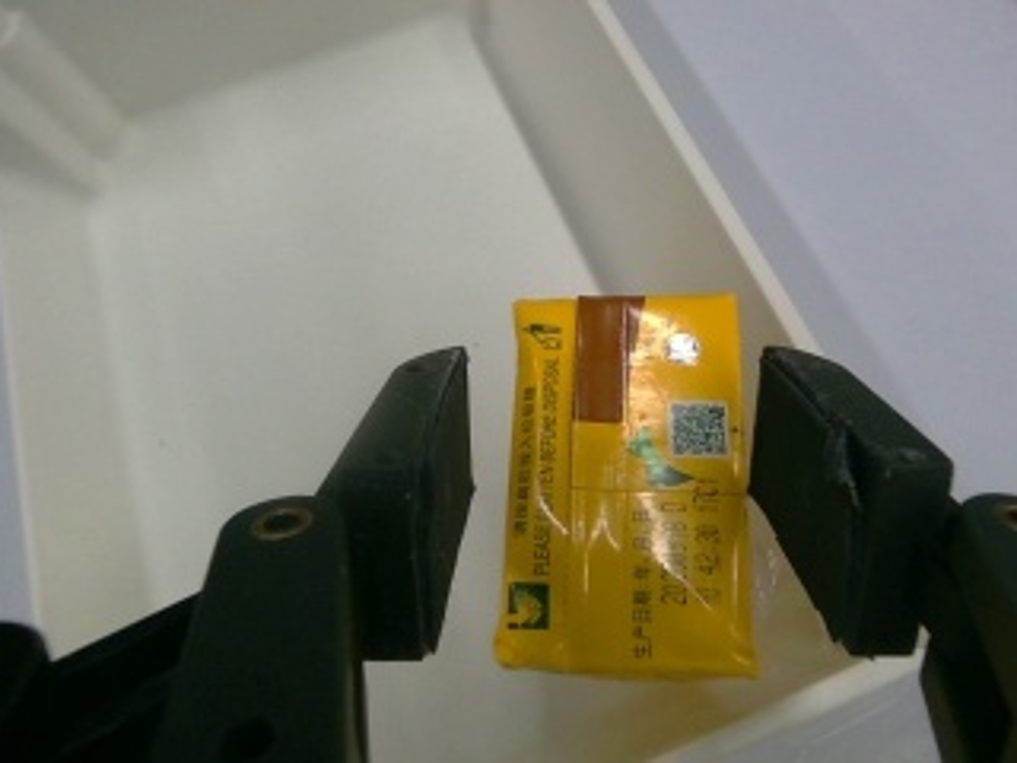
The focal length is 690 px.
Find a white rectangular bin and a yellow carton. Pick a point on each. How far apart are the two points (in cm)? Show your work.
White rectangular bin: at (300, 176), depth ≈ 26.7 cm
Yellow carton: at (624, 592), depth ≈ 10.5 cm
Offset across the image ≈ 15.9 cm
Depth offset = 26.7 - 10.5 = 16.2 cm
Straight-line distance = √(offset across the image² + depth offset²) = √(15.9² + 16.2²) = 22.7 cm
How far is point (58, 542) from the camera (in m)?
0.197
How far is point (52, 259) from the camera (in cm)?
24.2
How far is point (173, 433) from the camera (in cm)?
23.1
